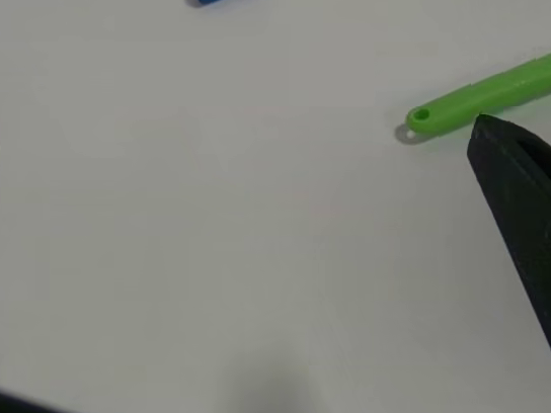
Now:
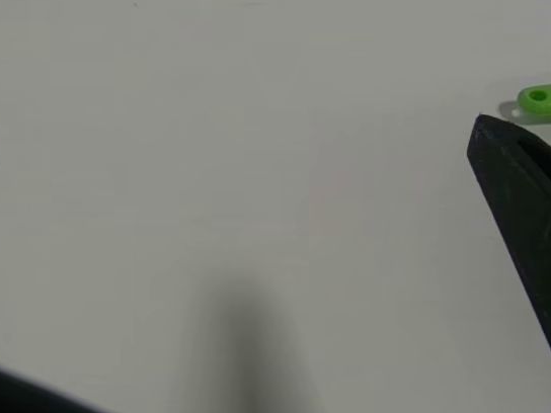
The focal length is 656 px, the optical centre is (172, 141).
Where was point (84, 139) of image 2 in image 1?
[37, 267]
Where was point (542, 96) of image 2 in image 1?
[425, 114]
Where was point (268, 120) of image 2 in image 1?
[196, 203]
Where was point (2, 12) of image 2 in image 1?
out of view
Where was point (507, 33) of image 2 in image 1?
[391, 57]
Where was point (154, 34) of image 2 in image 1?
[81, 148]
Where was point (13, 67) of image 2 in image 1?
out of view
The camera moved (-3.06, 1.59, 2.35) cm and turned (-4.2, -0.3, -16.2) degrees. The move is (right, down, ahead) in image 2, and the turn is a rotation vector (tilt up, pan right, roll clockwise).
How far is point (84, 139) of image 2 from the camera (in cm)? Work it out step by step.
Match in image 1: (37, 267)
Lens distortion: small
With the camera's turn undone = (37, 267) rotated by (4.2, 0.3, 16.2) degrees = (19, 177)
Disparity in x = 19 - 84 = -65 px
Pixels from centre = 19 - 172 = -153 px
Depth = (focal length · move right - pixels from centre · move ahead) / disparity = (656 · (-3.06) - (-153) · 2.35) / (-65) = (-2007.36 - (-359.55)) / (-65) = -1647.81 / (-65) = 25.4 cm
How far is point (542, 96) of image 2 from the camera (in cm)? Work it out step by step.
Match in image 1: (425, 114)
Lens distortion: small
With the camera's turn undone = (425, 114) rotated by (4.2, 0.3, 16.2) degrees = (434, 139)
Disparity in x = 434 - 542 = -108 px
Pixels from centre = 434 - 172 = 262 px
Depth = (focal length · move right - pixels from centre · move ahead) / disparity = (656 · (-3.06) - 262 · 2.35) / (-108) = (-2007.36 - 615.7) / (-108) = -2623.06 / (-108) = 24.3 cm
